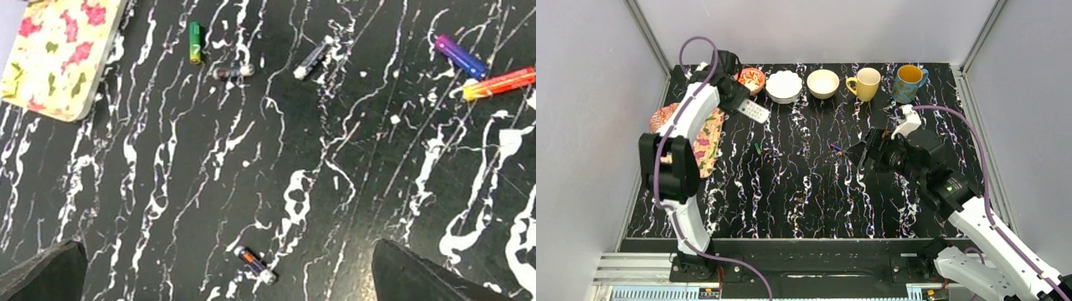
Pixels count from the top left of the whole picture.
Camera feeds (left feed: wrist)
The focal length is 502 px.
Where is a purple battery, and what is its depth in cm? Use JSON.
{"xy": [459, 56], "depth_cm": 34.4}
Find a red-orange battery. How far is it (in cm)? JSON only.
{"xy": [498, 83], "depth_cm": 32.6}
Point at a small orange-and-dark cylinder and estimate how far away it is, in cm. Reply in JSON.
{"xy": [252, 261], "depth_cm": 41.4}
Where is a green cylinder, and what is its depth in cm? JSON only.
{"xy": [194, 40], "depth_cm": 50.6}
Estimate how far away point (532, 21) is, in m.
0.329
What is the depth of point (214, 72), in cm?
49.3
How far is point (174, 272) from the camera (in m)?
0.475
